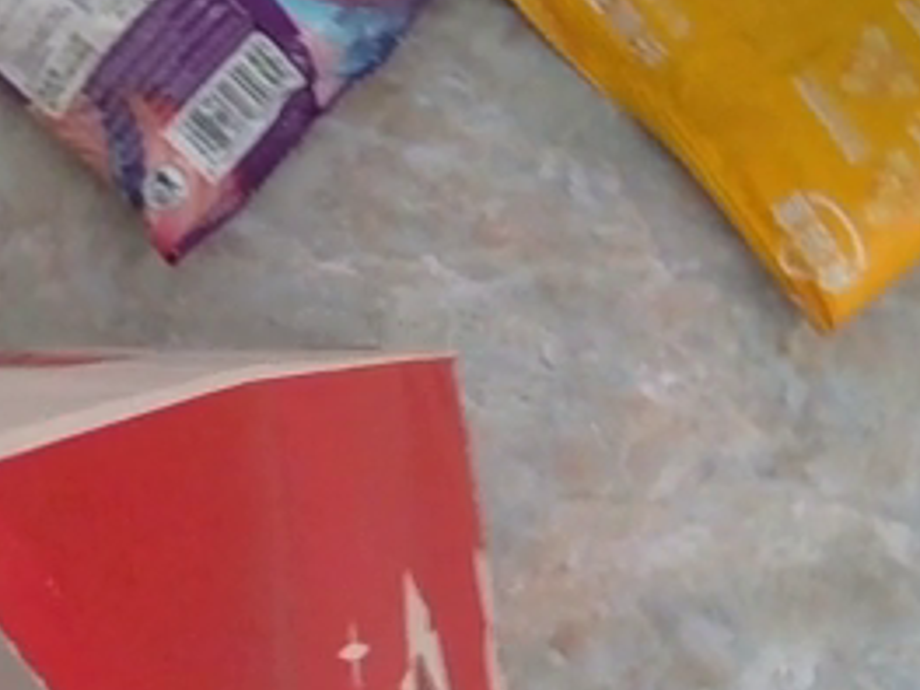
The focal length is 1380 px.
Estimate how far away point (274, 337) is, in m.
0.359
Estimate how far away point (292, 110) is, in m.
0.346
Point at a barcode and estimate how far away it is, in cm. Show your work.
Pixel: (257, 82)
Edge pixels: (187, 160), (282, 58)
Size in pixels = √((282 - 187)² + (160 - 58)²) = 139 px
Real size ≈ 3.5 cm
Depth = focal length × real size / size in pixels = 1380 × 3.5 / 139 = 34.7 cm
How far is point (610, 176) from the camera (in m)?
0.359
